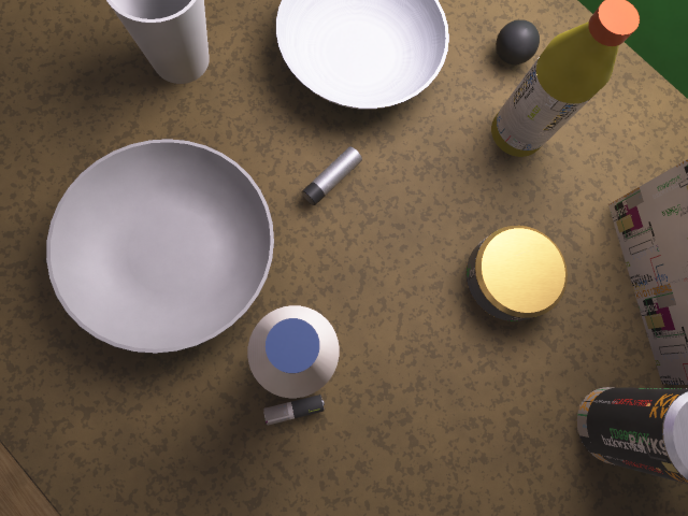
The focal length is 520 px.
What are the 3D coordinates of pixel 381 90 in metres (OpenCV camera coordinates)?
(0.037, -0.169, 0.521)

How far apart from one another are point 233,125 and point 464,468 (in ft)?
1.26

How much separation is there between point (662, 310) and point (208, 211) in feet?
1.39

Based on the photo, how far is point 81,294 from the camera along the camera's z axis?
0.43 metres

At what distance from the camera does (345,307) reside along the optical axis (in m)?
0.47

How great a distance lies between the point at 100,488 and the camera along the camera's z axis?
1.384 ft

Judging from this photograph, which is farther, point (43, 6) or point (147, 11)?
point (43, 6)

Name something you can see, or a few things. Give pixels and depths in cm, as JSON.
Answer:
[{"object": "bottle", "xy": [563, 80], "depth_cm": 40.4}, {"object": "bowl", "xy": [363, 47], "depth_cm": 53.4}, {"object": "ball", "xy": [517, 42], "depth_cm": 51.1}]

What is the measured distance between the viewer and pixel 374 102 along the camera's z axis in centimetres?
50.4

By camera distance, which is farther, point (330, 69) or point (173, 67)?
point (330, 69)

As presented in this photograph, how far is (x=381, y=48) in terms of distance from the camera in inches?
21.06

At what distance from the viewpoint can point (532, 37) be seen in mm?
511

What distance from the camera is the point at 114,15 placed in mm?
522

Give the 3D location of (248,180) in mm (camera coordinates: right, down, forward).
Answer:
(-84, -69, 455)

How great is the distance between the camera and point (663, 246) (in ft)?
1.49

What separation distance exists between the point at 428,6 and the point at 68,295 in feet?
1.42

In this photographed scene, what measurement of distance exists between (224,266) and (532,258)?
27.8 centimetres

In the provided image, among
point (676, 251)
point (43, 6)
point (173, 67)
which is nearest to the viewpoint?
point (676, 251)
